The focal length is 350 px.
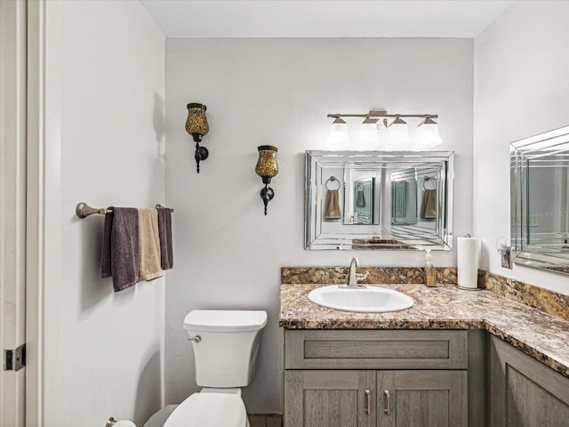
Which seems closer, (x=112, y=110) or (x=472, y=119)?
(x=112, y=110)

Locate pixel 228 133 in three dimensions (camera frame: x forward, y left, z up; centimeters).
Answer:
(213, 34, 48)

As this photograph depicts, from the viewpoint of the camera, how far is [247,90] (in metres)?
2.13

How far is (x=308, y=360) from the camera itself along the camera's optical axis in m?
1.49

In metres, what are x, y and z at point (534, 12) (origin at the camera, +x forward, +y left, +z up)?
(1.63, -1.16, 0.94)

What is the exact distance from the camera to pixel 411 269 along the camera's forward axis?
84.4 inches

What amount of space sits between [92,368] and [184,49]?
1.78 metres

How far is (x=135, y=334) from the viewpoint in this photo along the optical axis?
5.77ft

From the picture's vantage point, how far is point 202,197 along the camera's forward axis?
2131mm

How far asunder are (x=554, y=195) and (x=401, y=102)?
979 mm

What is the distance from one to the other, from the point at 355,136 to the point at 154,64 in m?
1.24

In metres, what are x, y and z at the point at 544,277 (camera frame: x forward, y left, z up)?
(1.57, -1.17, -0.29)

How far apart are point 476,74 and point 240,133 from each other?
4.80 feet

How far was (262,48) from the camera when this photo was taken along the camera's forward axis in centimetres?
213

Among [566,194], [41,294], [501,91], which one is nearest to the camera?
[41,294]

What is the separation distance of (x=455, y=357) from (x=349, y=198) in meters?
1.00

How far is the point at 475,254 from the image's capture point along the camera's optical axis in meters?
1.99

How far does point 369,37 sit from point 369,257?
1335mm

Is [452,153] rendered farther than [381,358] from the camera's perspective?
Yes

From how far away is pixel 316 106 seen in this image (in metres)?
2.13

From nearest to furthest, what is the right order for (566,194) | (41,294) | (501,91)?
(41,294)
(566,194)
(501,91)

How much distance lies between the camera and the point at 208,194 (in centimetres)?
213

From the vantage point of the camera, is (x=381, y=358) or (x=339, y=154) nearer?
(x=381, y=358)
